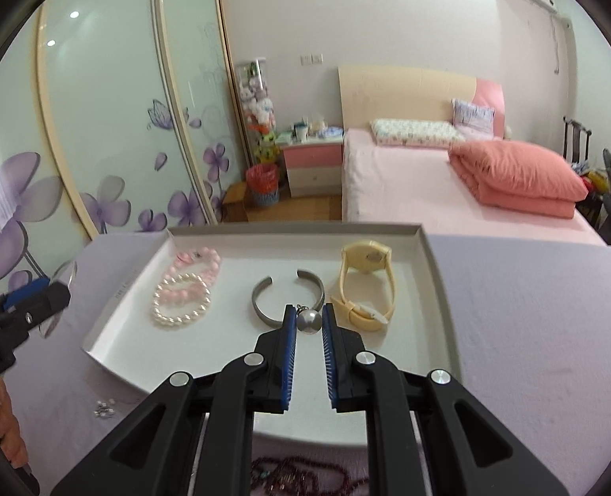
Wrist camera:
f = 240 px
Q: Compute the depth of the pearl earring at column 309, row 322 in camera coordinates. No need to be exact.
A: Roughly 12 centimetres from the viewpoint.
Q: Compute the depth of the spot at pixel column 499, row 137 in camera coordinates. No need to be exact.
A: Roughly 147 centimetres from the viewpoint.
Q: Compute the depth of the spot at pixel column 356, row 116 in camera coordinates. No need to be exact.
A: Roughly 173 centimetres from the viewpoint.
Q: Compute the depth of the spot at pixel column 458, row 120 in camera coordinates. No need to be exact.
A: Roughly 147 centimetres from the viewpoint.
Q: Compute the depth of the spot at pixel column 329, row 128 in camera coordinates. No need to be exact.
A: Roughly 180 centimetres from the viewpoint.
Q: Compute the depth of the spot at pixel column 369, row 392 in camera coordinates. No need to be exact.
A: Roughly 6 centimetres from the viewpoint.
